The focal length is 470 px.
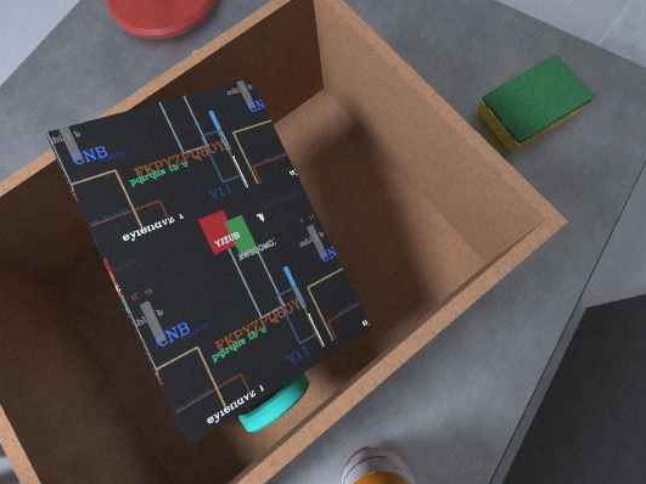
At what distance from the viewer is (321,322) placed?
14.45 inches

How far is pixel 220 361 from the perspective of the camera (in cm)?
33.2

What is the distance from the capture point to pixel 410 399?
48.1cm

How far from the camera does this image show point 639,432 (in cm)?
85.9

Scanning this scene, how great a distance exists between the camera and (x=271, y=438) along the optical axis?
0.478 meters

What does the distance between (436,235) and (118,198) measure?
1.066 ft

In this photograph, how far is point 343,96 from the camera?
0.527 metres

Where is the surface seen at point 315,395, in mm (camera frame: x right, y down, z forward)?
(-7, 152, 485)

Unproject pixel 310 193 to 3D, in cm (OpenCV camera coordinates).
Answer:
(-1.4, -5.5, 53.5)

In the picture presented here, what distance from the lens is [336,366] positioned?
490 mm

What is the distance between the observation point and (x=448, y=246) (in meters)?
0.511

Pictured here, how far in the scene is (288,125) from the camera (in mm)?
557

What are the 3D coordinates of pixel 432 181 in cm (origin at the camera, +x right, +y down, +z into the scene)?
(11.1, -6.1, 47.5)

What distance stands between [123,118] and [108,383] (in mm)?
288
